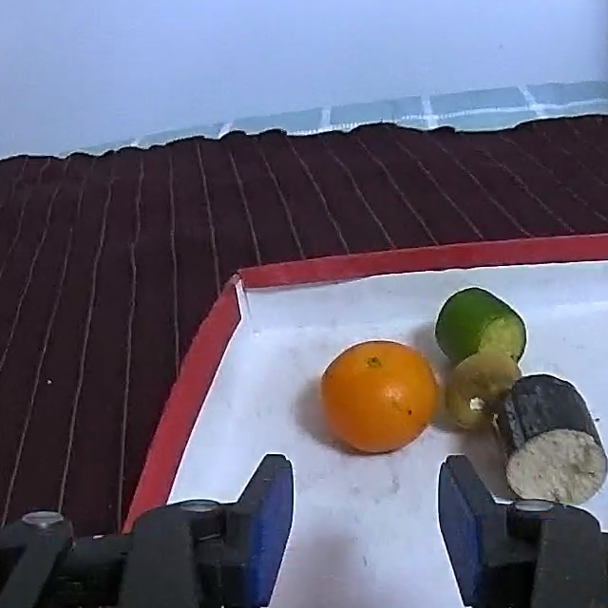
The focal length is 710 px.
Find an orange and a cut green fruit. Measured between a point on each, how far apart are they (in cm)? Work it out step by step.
Orange: pixel (380, 391), depth ≈ 24.4 cm
Cut green fruit: pixel (475, 318), depth ≈ 27.3 cm
Gap in the image plane ≈ 4.5 cm
Depth gap = 27.3 - 24.4 = 2.9 cm
Total distance = sqrt(gap in the image plane^2 + depth gap^2) = sqrt(4.5^2 + 2.9^2) = 5.4 cm
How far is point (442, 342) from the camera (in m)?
0.283
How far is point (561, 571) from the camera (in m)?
0.083
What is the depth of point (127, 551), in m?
0.093
